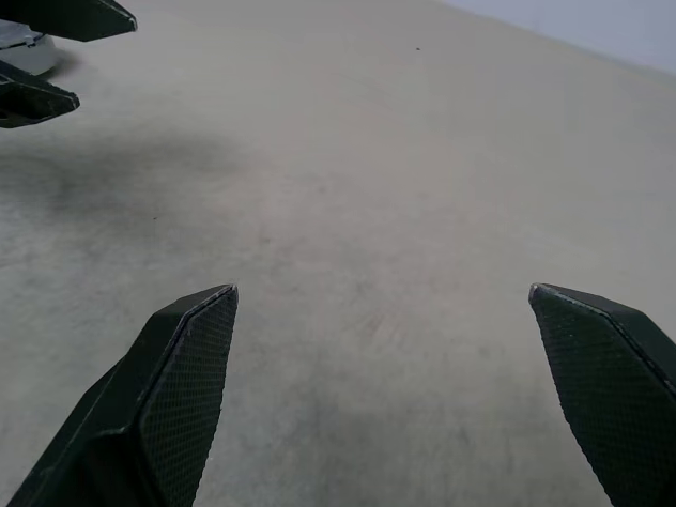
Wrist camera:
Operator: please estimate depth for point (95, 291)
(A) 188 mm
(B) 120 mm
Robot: (A) 188 mm
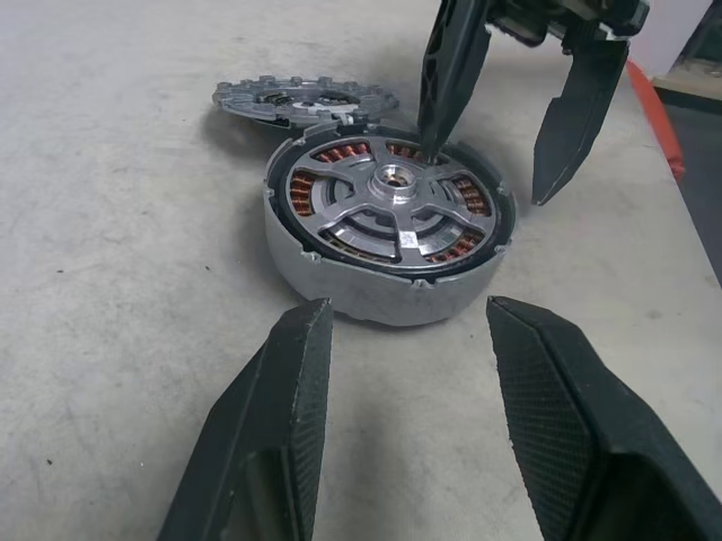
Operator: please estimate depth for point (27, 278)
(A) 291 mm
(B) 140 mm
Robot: (B) 140 mm
